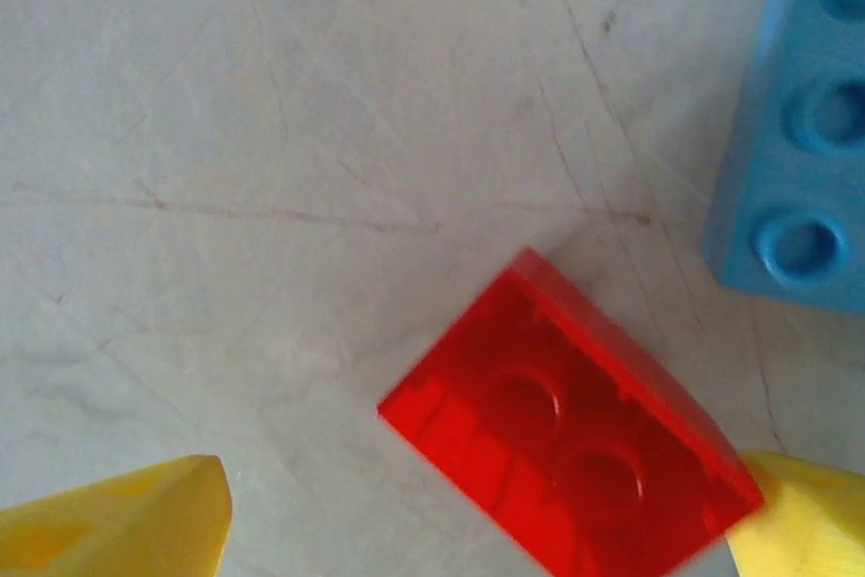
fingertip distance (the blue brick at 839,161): 6.9 cm
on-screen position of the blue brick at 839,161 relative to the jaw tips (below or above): above
